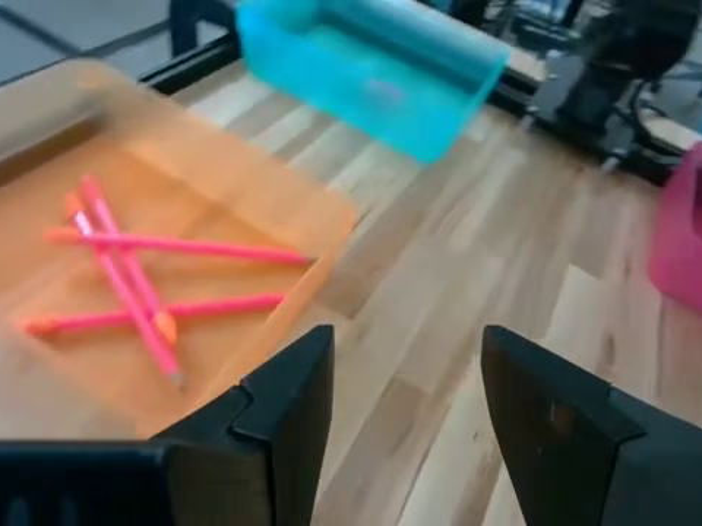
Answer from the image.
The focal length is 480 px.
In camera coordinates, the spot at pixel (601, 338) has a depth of 382 mm.
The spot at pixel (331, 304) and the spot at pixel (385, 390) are 77 mm apart.
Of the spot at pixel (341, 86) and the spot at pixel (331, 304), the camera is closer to the spot at pixel (331, 304).
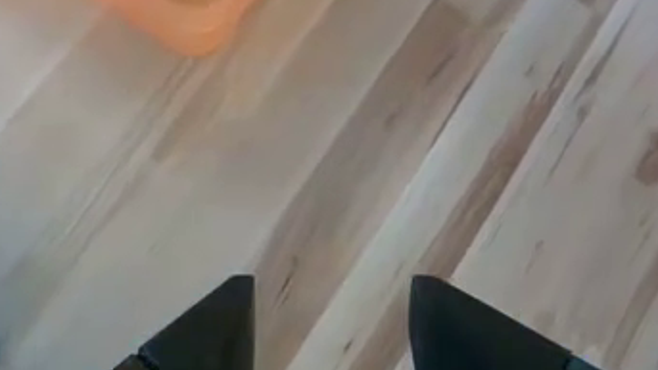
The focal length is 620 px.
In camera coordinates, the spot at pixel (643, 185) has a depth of 356 mm.
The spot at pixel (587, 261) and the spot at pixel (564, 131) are 73 mm apart.
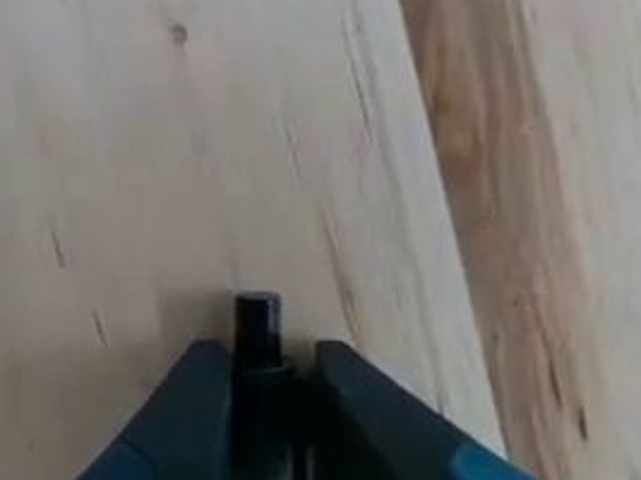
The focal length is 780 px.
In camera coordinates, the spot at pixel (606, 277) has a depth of 105 mm.
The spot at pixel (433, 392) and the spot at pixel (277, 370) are 21 mm apart.
